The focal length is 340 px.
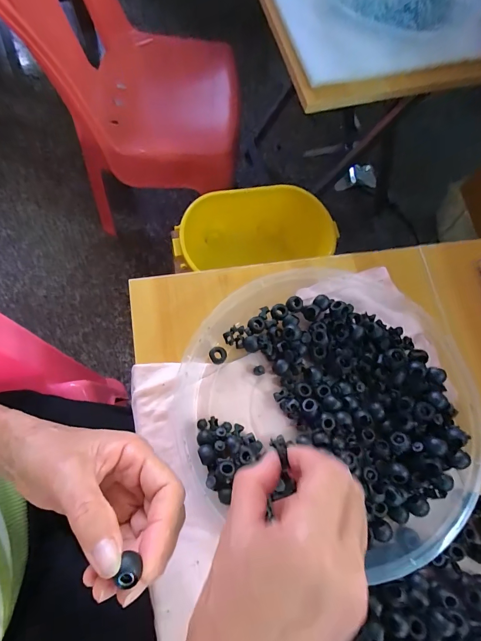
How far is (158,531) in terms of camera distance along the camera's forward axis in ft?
0.542

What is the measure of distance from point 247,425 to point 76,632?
10.34 inches

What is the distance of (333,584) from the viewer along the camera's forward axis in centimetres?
13.9

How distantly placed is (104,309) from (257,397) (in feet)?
2.222

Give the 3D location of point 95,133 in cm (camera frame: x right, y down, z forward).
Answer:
(-26.3, -32.3, 60.1)

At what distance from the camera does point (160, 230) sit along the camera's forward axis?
0.970m

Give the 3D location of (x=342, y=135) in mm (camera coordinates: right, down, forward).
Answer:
(285, -533, 1089)

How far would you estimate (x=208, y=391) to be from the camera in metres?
0.294

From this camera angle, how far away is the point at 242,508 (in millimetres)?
183

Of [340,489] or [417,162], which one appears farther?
[417,162]

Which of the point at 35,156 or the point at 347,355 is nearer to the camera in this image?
the point at 347,355

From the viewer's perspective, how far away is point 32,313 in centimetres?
81.2

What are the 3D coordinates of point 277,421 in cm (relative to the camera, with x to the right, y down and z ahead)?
(2.9, 9.1, 29.1)

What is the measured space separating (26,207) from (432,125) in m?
1.023

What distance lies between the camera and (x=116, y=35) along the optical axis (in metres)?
0.755

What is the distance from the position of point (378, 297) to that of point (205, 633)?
0.298 metres

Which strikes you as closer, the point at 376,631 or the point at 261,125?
the point at 376,631

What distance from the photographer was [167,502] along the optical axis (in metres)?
0.178

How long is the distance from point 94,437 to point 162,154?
59.4 cm

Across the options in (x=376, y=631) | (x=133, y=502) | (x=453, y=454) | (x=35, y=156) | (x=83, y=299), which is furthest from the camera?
(x=35, y=156)

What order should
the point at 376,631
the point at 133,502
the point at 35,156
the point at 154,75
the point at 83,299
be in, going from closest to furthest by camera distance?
the point at 133,502, the point at 376,631, the point at 154,75, the point at 83,299, the point at 35,156

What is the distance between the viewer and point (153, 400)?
28.3cm

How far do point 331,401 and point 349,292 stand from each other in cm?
11.3
